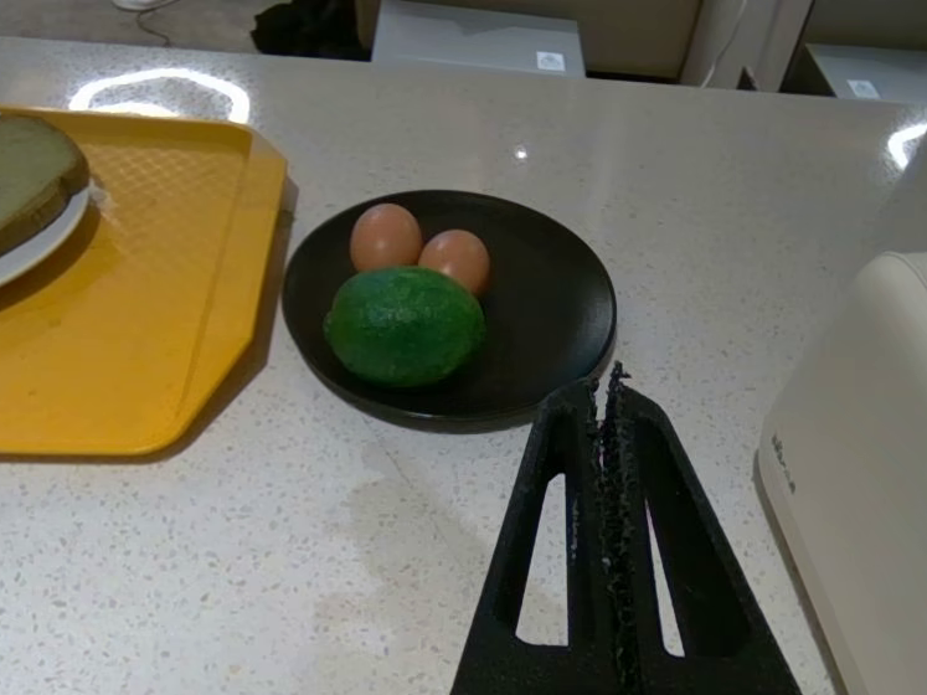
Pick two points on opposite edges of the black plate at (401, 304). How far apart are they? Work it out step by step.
Actual size ≈ 20.0 cm
Opposite edges: (283, 301), (615, 310)
Size in the image = sqrt((615 - 283)^2 + (310 - 301)^2) = 332 px
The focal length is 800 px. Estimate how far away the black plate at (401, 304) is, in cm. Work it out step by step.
Distance = focal length * actual size / size in the image = 800 * 20.0 / 332 = 48.2 cm
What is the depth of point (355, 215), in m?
0.519
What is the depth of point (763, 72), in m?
1.601
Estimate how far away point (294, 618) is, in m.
0.370
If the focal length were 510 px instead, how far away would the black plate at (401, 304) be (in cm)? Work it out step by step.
Distance = focal length * actual size / size in the image = 510 * 20.0 / 332 = 30.7 cm
